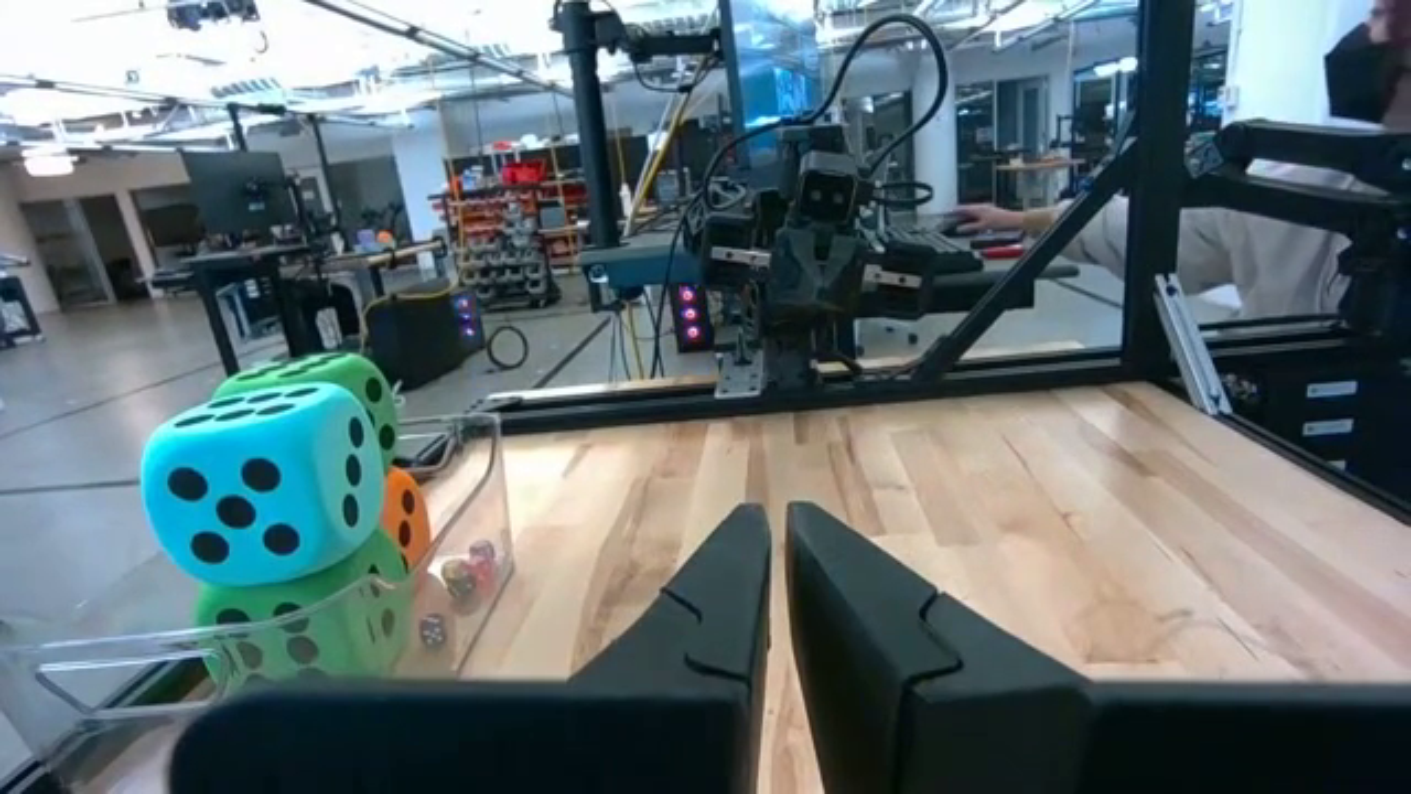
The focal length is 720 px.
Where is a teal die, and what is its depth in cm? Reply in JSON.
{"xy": [261, 464], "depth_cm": 31.7}
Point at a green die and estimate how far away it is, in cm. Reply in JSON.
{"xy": [345, 640], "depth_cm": 35.8}
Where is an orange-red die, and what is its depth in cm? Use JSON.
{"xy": [404, 506], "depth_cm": 48.4}
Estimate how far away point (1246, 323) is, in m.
0.79
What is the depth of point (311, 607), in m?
0.34
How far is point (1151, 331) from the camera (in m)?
0.72
